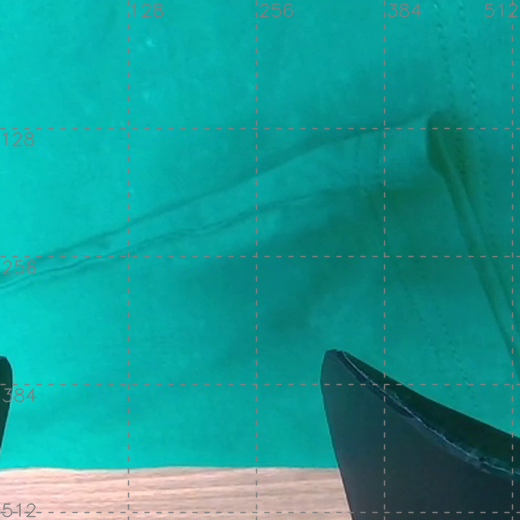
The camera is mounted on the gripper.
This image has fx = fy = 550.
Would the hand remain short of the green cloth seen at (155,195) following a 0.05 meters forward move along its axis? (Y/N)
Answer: Y
